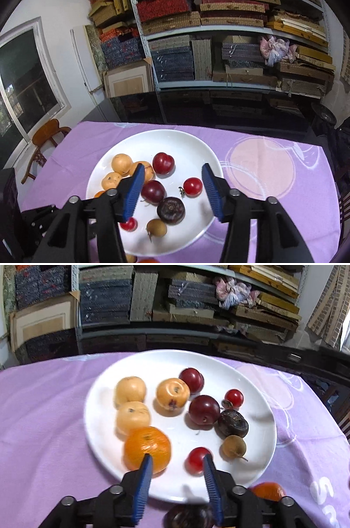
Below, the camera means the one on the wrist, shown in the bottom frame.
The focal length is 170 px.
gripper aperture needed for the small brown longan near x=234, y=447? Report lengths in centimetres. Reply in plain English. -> About 3.1 centimeters, judging by the image.
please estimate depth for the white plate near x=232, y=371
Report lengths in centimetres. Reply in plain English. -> 28.2 centimeters, roughly.
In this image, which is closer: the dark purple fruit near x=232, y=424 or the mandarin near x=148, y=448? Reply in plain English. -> The mandarin, I think.
